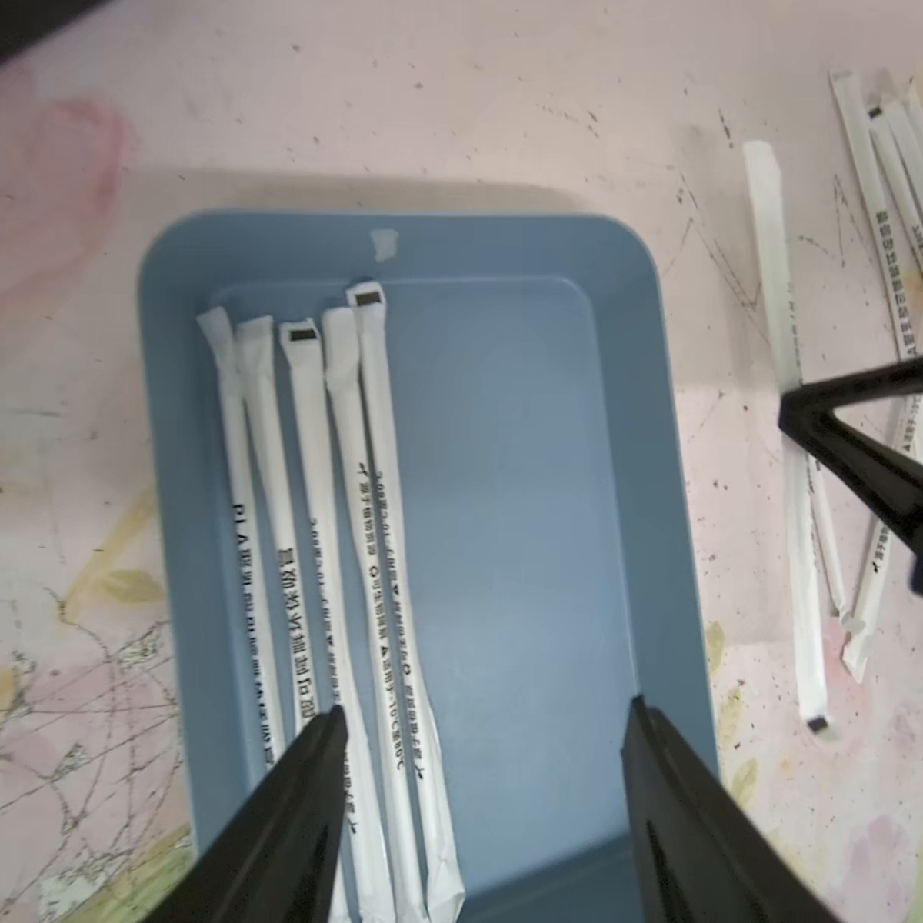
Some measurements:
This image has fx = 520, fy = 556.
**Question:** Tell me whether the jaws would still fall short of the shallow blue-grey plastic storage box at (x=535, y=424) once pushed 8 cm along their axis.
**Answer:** Yes

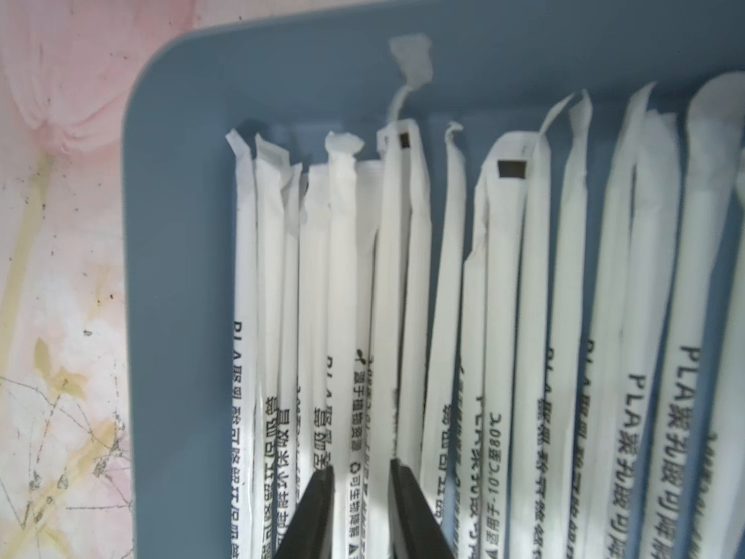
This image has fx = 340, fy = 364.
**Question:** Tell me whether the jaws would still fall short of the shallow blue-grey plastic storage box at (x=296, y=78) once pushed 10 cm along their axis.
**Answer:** No

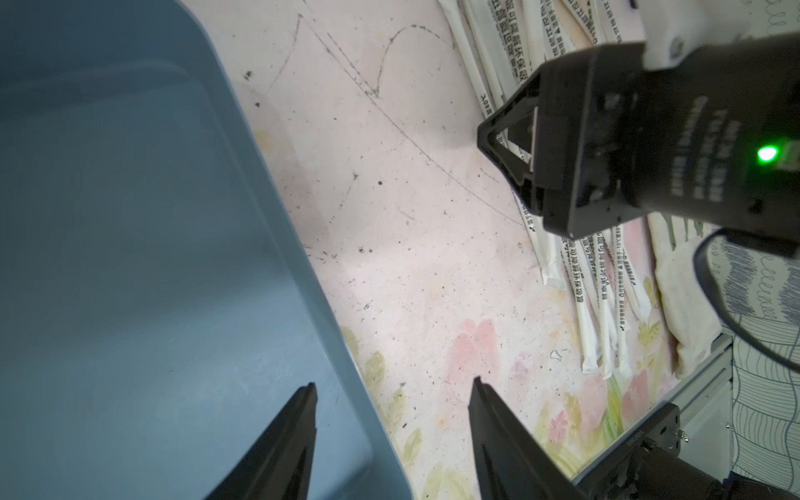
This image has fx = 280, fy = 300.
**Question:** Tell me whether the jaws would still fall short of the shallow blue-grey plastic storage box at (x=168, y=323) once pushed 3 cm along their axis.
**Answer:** Yes

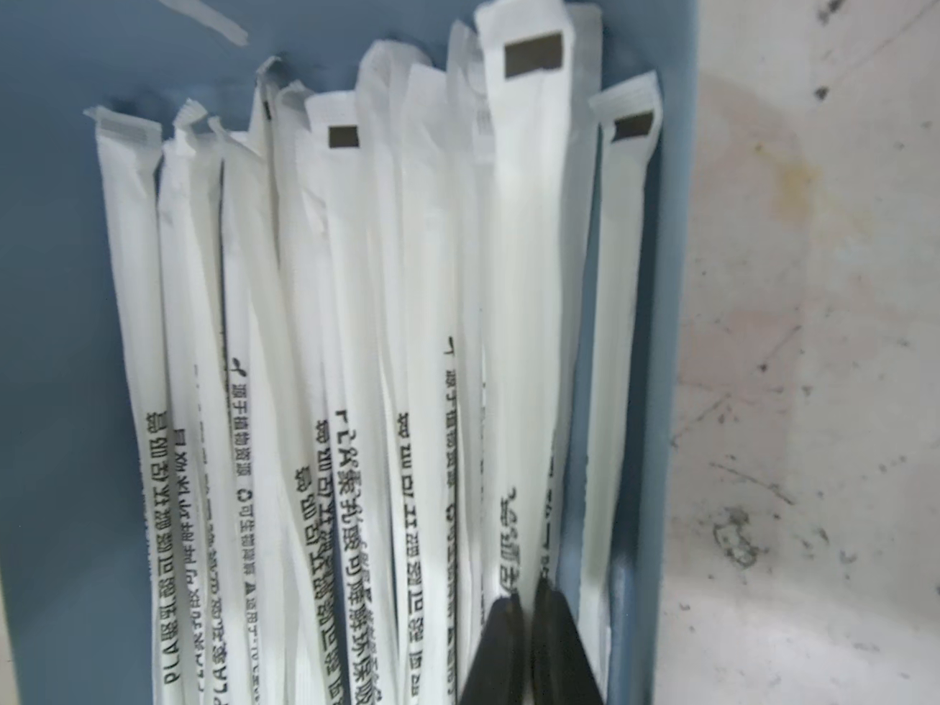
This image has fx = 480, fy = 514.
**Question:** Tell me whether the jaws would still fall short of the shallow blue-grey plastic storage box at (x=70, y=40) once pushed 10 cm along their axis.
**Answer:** No

